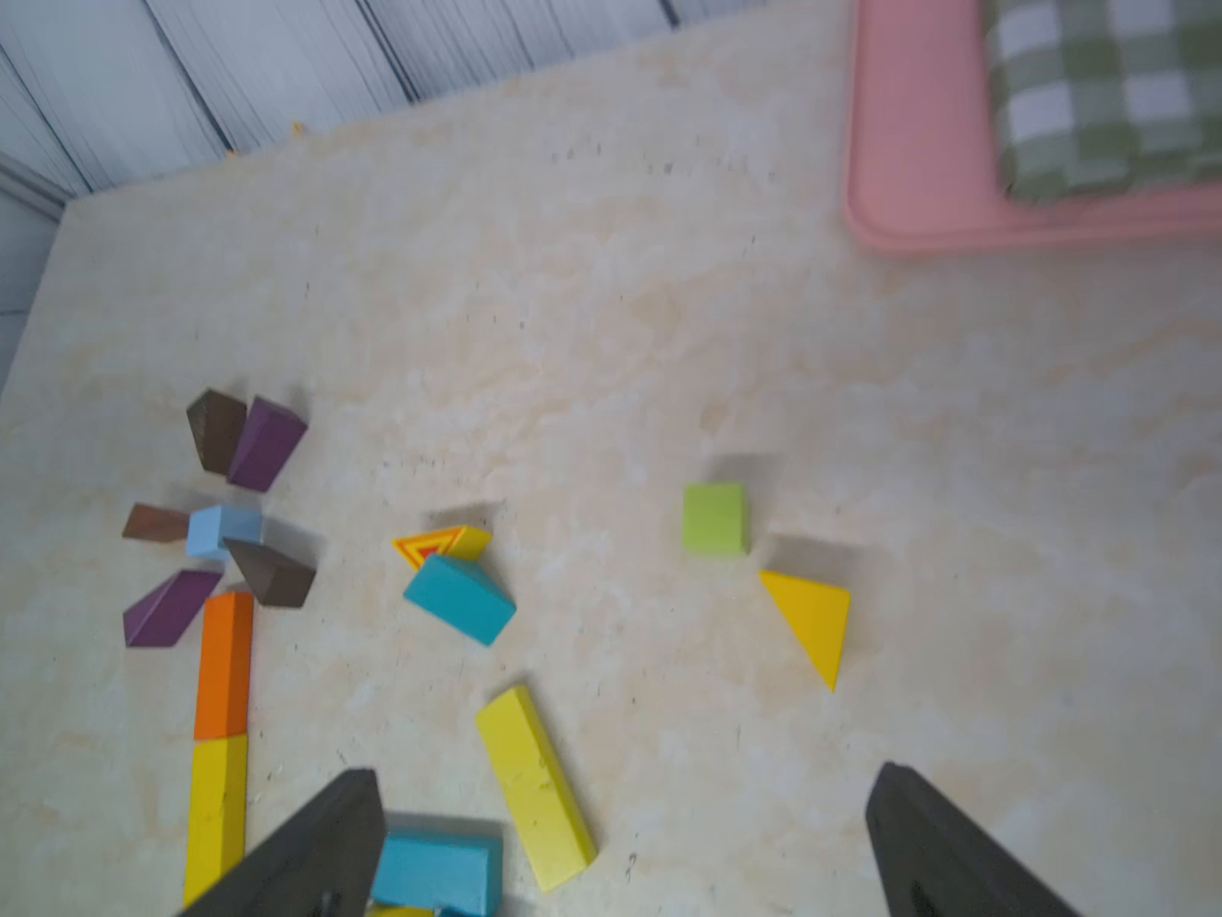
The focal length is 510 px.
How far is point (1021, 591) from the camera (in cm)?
22.7
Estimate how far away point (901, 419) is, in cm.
25.8
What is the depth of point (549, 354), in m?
0.337
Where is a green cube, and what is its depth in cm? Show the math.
Position in the image: (714, 518)
Endpoints: (683, 520), (749, 520)
Span in the image = 749 - 683 = 66 px
Actual span ≈ 3.2 cm
Depth = focal length × actual span / span in the image = 510 × 3.2 / 66 = 24.7 cm
